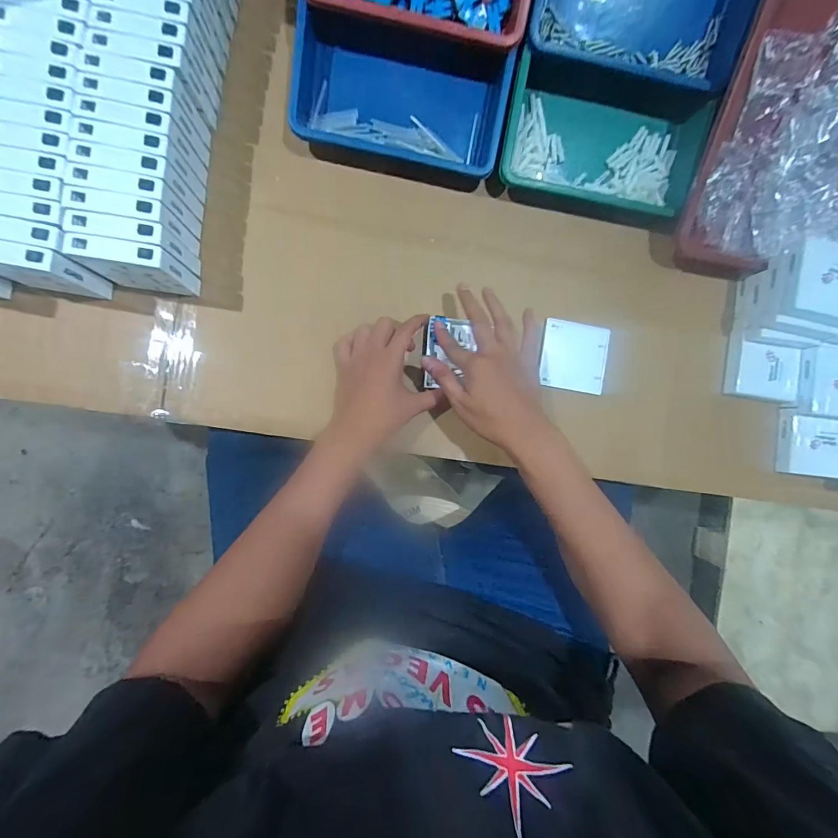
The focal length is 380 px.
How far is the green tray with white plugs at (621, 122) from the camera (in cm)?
46.6
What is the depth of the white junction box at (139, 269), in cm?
40.3
